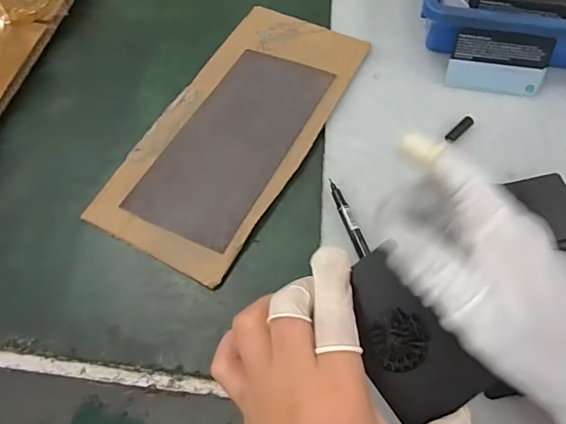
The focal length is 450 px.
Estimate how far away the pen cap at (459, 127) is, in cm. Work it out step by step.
Edges: (447, 141), (472, 117)
Physical span ~ 3.2 cm
Apparent span = sqrt((472 - 447)**2 + (141 - 117)**2) = 35 px
Distance = focal length * physical span / apparent span = 450 * 3.2 / 35 = 41.1 cm
